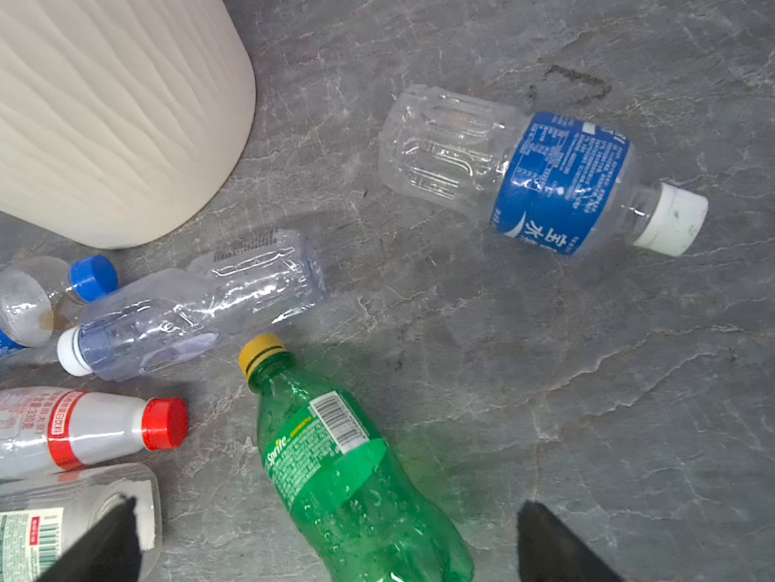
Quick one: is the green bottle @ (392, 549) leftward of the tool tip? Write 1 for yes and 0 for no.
0

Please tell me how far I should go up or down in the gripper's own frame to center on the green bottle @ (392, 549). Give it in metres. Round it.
down by 0.09 m

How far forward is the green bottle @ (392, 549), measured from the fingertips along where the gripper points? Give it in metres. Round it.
approx. 0.06 m

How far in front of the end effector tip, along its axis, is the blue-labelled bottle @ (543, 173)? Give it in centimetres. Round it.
approx. 15 cm

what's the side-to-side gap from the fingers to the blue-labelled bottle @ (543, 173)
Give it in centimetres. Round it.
right by 11 cm

